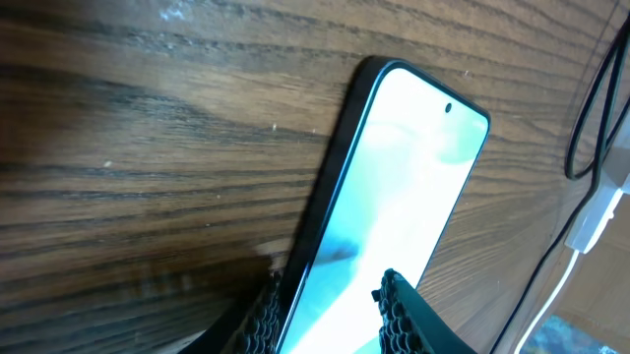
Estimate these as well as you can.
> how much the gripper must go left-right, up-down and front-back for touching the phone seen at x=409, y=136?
right by 30 mm, up by 40 mm, forward by 25 mm
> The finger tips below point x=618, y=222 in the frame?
yes
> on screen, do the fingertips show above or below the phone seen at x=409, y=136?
below
